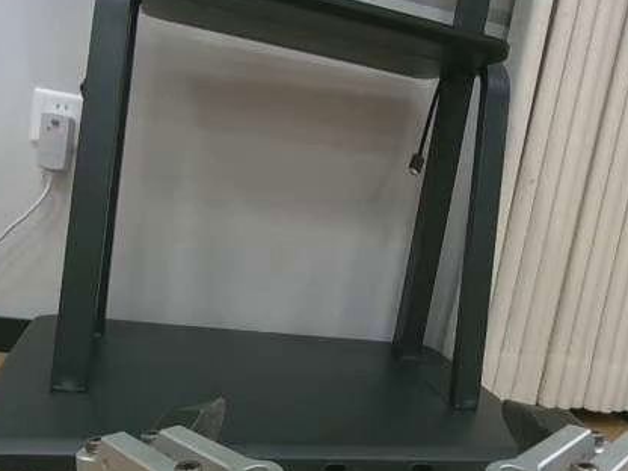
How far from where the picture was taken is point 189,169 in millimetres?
1010

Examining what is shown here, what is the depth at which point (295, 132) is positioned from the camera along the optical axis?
3.401 feet

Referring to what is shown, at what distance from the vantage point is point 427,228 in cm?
100.5

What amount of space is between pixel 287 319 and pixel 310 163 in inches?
11.24

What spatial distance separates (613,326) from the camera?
1.049 meters

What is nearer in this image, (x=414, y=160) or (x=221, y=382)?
(x=221, y=382)

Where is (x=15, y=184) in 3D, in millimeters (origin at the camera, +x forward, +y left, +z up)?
(959, 473, 79)

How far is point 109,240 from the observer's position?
2.859 ft

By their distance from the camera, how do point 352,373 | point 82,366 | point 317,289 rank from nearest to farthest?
point 82,366 → point 352,373 → point 317,289

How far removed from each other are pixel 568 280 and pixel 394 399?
419 mm

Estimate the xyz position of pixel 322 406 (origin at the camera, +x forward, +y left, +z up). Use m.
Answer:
(0.762, -0.011, -0.225)

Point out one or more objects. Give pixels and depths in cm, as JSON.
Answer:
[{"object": "wall socket", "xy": [44, 101], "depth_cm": 94.4}]

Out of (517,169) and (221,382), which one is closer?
(221,382)

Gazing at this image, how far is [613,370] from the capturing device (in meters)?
1.060

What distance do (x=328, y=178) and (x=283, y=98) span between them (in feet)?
0.517

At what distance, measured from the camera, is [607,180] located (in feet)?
3.325

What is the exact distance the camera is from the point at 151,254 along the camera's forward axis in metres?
1.017

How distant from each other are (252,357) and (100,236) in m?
0.323
